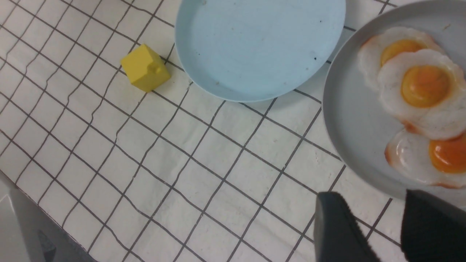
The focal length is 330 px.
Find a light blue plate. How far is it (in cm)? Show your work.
Location: (256, 44)
Edge pixels: (177, 50), (332, 50)
Span in pixels = 332 − 177 = 155 px
True span ≈ 17.3 cm
Distance from the camera = focal length × true span / span in pixels = 330 × 17.3 / 155 = 36.8 cm
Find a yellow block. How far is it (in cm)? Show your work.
Location: (147, 74)
Edge pixels: (129, 79), (160, 58)
Span in pixels = √((160 − 129)² + (79 − 58)²) = 37 px
True span ≈ 4.4 cm
Distance from the camera = focal length × true span / span in pixels = 330 × 4.4 / 37 = 39.2 cm
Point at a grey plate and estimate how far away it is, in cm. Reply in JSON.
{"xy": [363, 127], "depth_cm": 31.6}
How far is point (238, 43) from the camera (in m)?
0.38
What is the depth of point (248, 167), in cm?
34.5
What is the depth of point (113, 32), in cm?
44.1
